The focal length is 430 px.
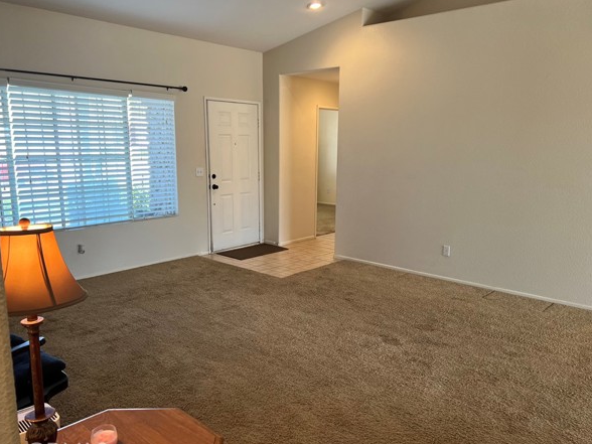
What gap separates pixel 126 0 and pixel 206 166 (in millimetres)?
2207

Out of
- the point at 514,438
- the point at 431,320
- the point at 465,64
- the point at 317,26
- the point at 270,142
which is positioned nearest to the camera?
the point at 514,438

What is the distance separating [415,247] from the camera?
198 inches

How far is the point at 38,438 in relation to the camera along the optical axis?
3.79ft

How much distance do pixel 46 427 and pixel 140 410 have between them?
18.1 inches

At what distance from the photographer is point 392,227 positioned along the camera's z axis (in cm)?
517

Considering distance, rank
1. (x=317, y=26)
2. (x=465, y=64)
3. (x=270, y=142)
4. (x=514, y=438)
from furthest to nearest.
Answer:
1. (x=270, y=142)
2. (x=317, y=26)
3. (x=465, y=64)
4. (x=514, y=438)

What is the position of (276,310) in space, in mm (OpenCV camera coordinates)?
(-178, 805, 3925)

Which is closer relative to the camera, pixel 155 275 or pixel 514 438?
pixel 514 438

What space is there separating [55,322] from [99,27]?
10.1ft

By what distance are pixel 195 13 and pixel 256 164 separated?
7.66 feet

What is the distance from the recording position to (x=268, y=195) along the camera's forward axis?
6560mm

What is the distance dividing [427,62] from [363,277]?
2.44 metres

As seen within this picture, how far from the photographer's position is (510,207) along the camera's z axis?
4303 millimetres

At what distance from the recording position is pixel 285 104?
20.5 feet

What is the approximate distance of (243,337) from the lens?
3.36 metres

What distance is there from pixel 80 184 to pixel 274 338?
2.85 meters

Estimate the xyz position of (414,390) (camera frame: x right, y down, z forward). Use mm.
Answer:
(725, 1031, 2650)

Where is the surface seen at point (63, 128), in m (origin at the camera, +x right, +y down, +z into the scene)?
(-2.40, -0.97, 4.48)

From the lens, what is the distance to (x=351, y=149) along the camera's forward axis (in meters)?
5.41

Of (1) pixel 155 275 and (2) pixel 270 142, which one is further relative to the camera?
(2) pixel 270 142

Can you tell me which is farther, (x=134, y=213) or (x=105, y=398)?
(x=134, y=213)

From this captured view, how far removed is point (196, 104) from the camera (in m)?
5.60
